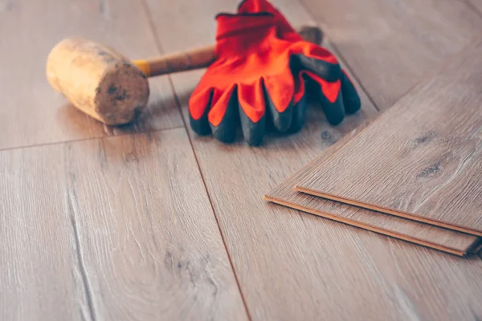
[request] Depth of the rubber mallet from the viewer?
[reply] 101.6 centimetres
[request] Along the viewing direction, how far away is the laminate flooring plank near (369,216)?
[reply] 90.4 centimetres
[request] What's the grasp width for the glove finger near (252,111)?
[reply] 2.7 centimetres
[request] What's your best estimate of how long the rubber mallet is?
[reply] 29.8 centimetres
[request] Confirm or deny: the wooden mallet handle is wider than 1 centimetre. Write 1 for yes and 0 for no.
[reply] 1
